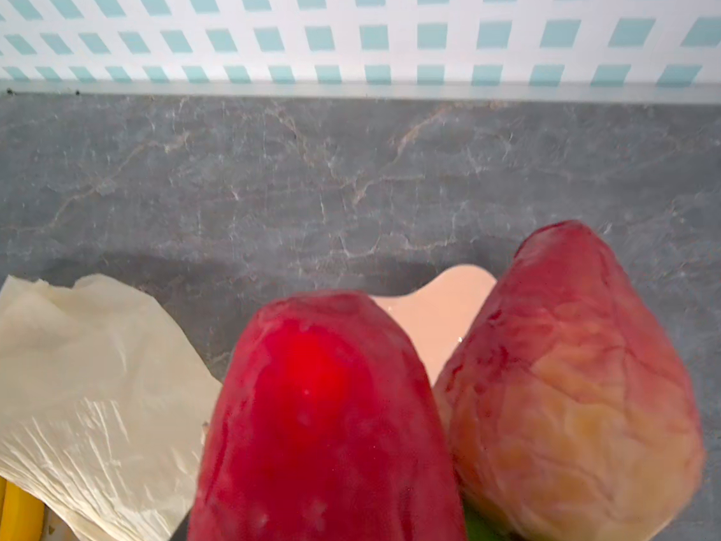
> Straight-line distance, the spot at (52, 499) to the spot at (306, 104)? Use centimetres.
Roughly 42.4 centimetres.
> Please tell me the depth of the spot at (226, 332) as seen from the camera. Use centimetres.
Roughly 42.0 centimetres.
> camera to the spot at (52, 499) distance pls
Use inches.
Roughly 8.4 inches.
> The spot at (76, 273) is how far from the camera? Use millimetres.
Roughly 465 millimetres.
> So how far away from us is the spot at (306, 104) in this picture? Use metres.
Roughly 0.501 metres.
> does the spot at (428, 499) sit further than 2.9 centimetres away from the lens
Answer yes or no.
Yes.
